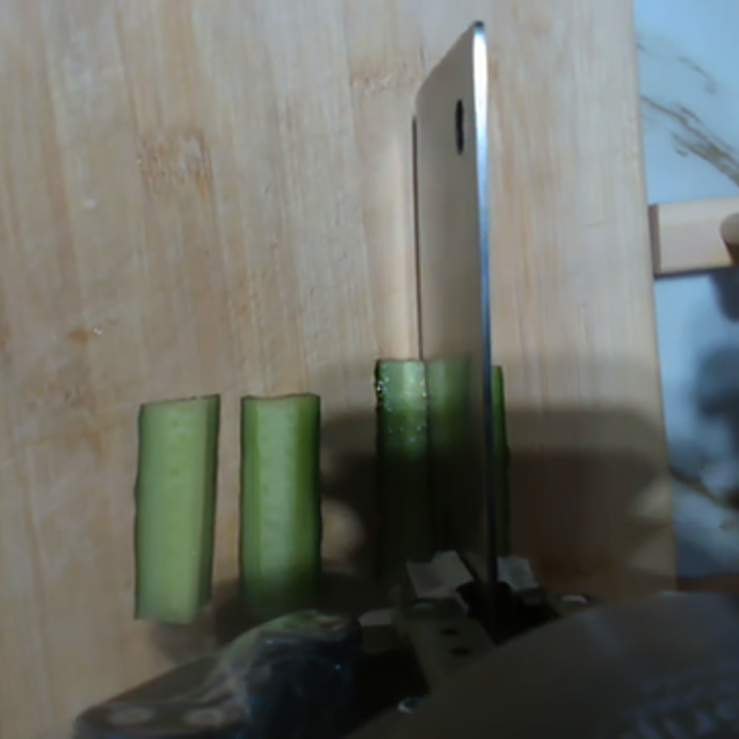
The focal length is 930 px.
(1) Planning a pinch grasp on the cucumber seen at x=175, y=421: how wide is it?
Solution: 0.8 in
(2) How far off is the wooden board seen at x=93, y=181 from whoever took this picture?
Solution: 9.9 in
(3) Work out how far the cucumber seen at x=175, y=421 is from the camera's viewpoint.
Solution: 9.8 in
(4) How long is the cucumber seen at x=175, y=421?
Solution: 2.4 in
